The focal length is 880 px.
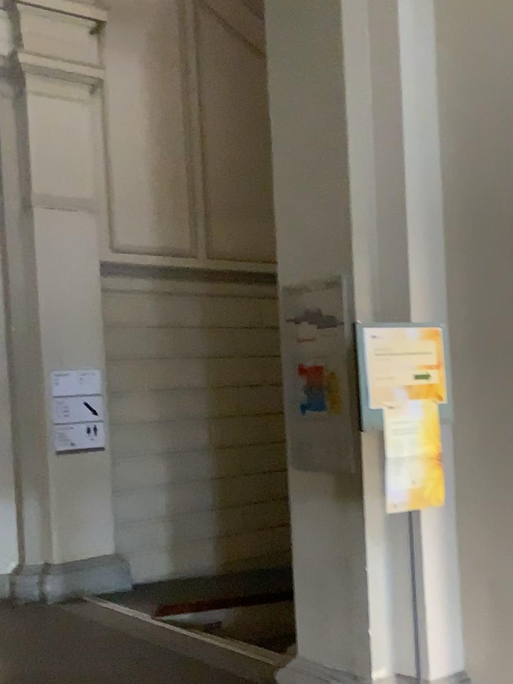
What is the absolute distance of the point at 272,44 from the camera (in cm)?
426

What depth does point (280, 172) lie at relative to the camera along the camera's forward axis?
14.0 feet

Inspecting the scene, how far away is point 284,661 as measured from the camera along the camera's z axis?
15.8ft

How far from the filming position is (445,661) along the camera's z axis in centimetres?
380

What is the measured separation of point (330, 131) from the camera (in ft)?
13.7

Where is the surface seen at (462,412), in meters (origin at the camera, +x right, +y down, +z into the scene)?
(0.93, 0.32, 3.95)

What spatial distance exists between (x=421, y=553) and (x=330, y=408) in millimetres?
785

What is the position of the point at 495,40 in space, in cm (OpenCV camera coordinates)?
(103, -129, 384)

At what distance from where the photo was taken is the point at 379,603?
3828 mm

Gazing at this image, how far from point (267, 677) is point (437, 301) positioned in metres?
2.27

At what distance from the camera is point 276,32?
4.27m

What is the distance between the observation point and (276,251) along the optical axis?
4.34 metres

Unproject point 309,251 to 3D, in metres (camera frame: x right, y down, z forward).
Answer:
(0.25, -0.43, 4.21)

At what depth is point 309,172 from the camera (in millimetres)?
4205
